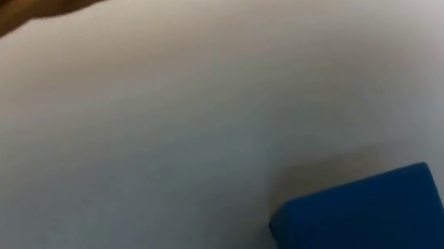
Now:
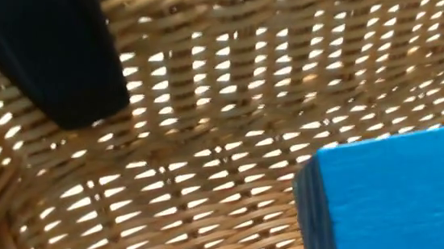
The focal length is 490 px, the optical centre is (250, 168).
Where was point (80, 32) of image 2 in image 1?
out of view
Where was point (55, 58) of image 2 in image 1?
out of view
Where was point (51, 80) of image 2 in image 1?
out of view
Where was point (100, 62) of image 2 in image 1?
out of view
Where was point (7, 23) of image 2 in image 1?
out of view
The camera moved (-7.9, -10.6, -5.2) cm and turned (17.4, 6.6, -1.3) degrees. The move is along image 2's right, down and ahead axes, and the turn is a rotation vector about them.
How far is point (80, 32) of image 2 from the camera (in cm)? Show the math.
Same point in image 1: out of view, so can't triangulate
Estimated depth ≈ 13.3 cm
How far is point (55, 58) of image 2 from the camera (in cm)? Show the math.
Same point in image 1: out of view, so can't triangulate
Estimated depth ≈ 13.6 cm
